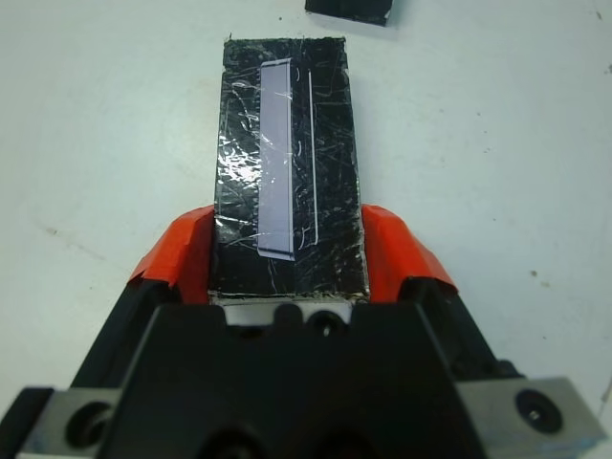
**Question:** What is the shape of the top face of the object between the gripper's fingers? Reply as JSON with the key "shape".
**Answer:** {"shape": "rectangle"}

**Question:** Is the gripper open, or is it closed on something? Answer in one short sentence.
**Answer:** The gripper is closed on a black block-like object.

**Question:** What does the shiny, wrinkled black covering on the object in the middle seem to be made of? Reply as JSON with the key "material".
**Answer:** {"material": "plastic tape or film"}

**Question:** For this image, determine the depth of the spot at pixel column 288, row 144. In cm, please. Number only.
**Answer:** 11.8

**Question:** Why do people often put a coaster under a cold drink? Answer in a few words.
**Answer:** To protect the table from moisture

